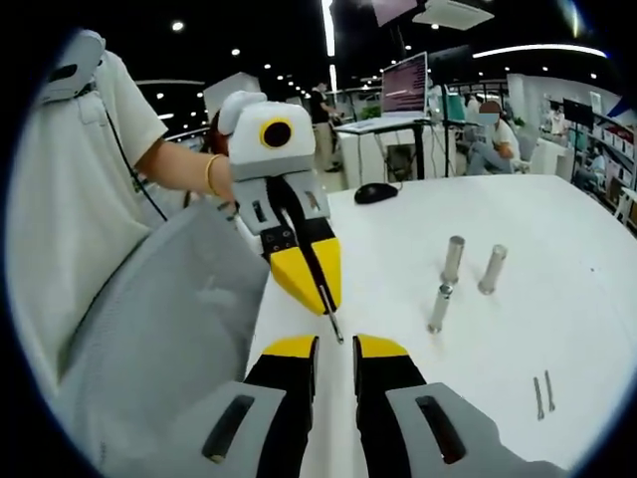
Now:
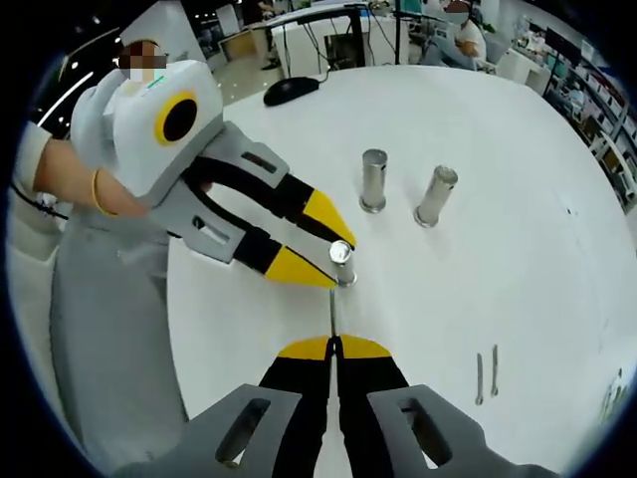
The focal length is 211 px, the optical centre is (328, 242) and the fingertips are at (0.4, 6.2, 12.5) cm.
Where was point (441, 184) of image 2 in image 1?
[496, 258]
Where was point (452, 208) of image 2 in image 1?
[503, 281]
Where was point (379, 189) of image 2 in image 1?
[455, 268]
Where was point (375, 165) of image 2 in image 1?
[458, 246]
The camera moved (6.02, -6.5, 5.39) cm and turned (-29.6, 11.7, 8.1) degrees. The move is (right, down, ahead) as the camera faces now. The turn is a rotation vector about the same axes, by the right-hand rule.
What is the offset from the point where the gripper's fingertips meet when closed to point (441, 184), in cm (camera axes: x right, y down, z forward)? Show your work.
In image 1: (496, 258)
Lens distortion: too large to triangulate
Estimated depth ≈ 13.7 cm
Right of the camera ≈ 8.4 cm
Down from the camera ≈ -4.3 cm
Offset = (right, down, depth) - fingertips = (8.4, -4.3, 13.7) - (0.4, 6.2, 12.5) = (8.0, -10.5, 1.2) cm
If I closed now, would that point be between the fingertips? no
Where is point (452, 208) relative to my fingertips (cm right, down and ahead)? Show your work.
In image 1: (503, 281)
Lens distortion: too large to triangulate
Estimated depth ≈ 19.3 cm
Right of the camera ≈ 13.0 cm
Down from the camera ≈ -3.5 cm
Offset = (right, down, depth) - fingertips = (13.0, -3.5, 19.3) - (0.4, 6.2, 12.5) = (12.6, -9.7, 6.8) cm
If I closed now, would that point be between the fingertips? no
